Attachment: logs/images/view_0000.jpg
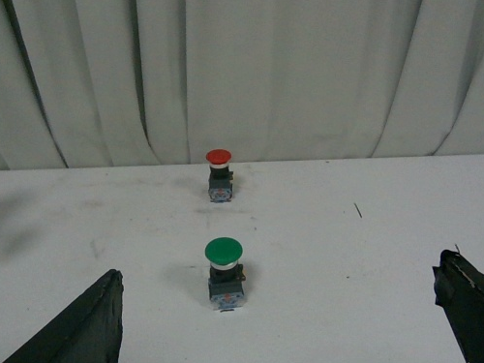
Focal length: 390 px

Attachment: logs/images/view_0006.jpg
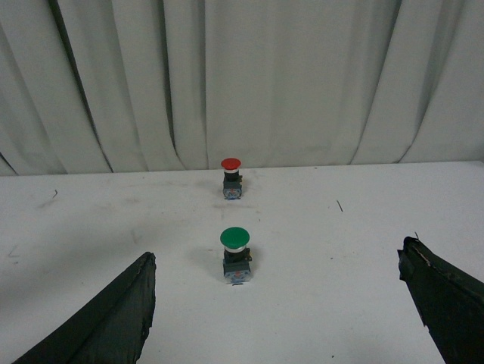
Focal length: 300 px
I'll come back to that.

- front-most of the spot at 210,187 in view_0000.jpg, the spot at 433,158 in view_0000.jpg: spot at 210,187 in view_0000.jpg
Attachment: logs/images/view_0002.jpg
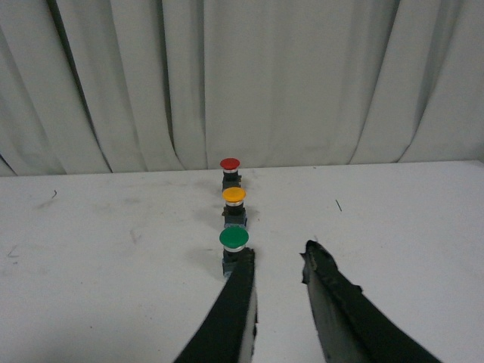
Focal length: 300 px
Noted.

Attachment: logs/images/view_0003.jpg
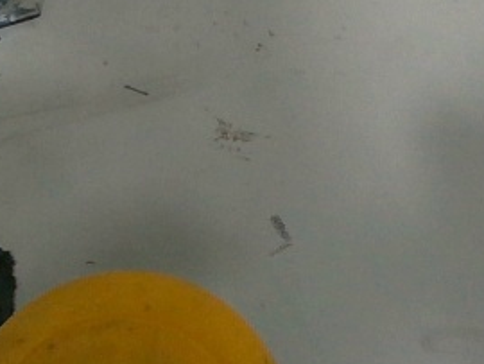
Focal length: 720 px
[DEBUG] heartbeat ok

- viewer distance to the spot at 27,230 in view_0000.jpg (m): 0.549
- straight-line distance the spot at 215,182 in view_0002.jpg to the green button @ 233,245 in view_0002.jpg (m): 0.294
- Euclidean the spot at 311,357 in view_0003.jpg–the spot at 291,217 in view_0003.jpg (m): 0.030
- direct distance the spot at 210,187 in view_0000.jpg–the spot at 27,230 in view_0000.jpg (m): 0.273
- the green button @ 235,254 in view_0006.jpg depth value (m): 0.388
